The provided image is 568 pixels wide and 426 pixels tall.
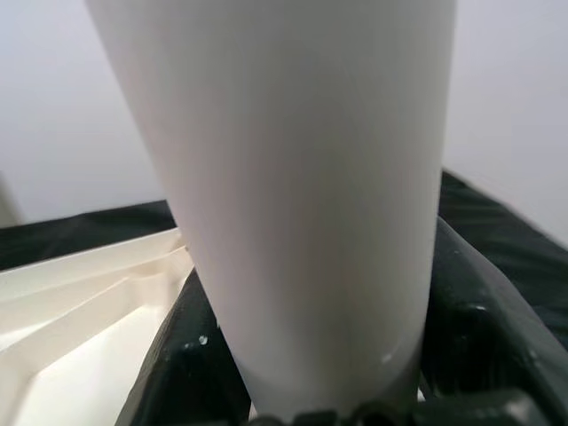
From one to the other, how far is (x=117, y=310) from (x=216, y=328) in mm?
262

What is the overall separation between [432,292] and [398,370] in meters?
0.015

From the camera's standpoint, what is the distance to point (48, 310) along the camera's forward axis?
0.294 metres

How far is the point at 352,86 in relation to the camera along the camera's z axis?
0.046 m

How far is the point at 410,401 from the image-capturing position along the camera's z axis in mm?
67

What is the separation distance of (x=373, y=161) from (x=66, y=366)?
0.927 ft

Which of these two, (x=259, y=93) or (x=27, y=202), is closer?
(x=259, y=93)

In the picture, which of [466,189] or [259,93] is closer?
[259,93]

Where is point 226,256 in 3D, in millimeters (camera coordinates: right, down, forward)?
(-10, 8, 60)

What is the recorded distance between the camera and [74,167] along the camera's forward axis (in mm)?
496

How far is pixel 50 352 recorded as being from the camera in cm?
25.2

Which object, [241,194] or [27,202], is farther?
[27,202]

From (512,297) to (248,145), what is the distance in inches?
2.05

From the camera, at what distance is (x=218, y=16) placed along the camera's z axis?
0.042 meters

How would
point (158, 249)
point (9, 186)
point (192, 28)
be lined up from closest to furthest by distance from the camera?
point (192, 28) < point (158, 249) < point (9, 186)

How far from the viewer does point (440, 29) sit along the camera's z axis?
48 millimetres

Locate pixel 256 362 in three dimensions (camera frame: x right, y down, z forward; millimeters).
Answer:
(-5, 26, 60)

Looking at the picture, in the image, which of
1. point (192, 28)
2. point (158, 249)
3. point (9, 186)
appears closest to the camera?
point (192, 28)

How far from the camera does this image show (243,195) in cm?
5.3

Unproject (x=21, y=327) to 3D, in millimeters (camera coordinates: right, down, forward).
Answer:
(-210, 95, 286)

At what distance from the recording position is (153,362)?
6.0cm

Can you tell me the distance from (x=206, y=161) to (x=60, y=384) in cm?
26.2

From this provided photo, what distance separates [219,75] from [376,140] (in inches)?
0.90
